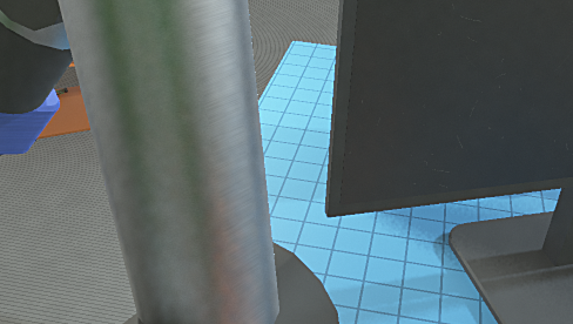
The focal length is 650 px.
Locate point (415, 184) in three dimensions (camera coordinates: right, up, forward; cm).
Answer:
(9.7, -1.7, 48.7)

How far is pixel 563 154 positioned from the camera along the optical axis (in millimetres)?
503

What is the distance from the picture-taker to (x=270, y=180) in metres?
0.722

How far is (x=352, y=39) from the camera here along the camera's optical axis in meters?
0.410

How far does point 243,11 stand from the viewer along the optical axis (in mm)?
277

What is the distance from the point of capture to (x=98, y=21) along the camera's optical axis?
254 mm

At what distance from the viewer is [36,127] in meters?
0.502

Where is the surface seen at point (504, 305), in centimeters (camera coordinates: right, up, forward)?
(18.9, -12.5, 55.3)

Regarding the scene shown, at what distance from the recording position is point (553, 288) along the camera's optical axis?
57.2 centimetres

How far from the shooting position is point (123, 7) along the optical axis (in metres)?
0.249

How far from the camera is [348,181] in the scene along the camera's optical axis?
47.1 centimetres
